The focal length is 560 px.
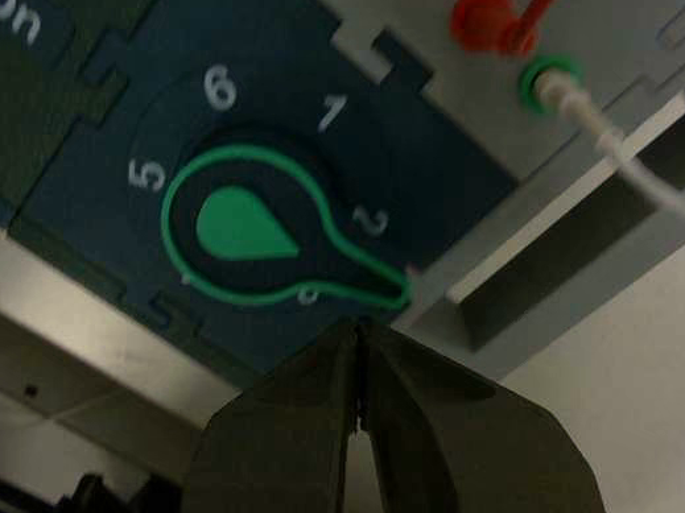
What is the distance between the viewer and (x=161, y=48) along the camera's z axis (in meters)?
0.14

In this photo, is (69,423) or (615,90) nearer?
(615,90)

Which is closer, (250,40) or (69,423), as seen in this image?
(250,40)

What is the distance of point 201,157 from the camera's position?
0.13 meters

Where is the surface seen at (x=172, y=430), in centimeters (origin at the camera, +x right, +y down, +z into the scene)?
(-14.4, 14.7, 47.4)

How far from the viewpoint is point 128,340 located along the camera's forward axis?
0.29 m

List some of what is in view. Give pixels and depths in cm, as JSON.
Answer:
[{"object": "knob", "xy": [248, 228], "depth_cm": 13.5}]

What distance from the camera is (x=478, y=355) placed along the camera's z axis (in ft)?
0.58

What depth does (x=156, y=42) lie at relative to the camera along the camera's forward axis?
13.4cm

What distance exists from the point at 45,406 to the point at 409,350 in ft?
1.34

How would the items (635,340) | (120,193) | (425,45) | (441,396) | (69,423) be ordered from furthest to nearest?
(69,423) → (635,340) → (120,193) → (425,45) → (441,396)

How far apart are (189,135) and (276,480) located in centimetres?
10.1

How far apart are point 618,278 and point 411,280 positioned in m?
0.06

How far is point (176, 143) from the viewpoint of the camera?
146mm

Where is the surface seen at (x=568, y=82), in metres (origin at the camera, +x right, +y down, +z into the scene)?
(0.050, -0.039, 0.125)

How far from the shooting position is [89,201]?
15.5 cm

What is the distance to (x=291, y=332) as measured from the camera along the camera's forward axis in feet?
0.57

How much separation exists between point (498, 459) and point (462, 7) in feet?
0.32
